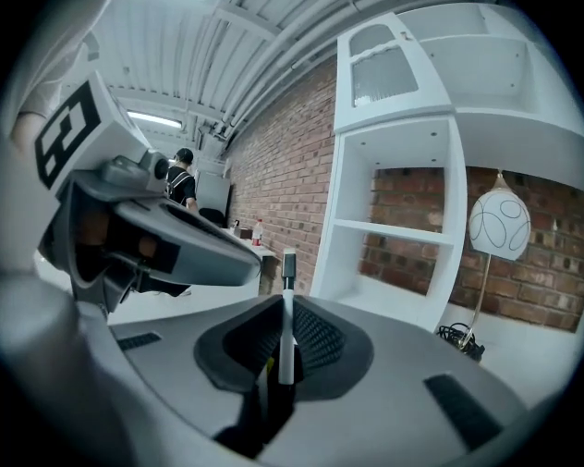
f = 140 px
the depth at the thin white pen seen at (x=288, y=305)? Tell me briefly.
11.1 centimeters, roughly.
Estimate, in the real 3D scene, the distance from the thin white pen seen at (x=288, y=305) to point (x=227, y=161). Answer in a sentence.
I'd say 326.7 centimeters.
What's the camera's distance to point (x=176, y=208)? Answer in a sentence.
It's roughly 9.5 centimeters from the lens.
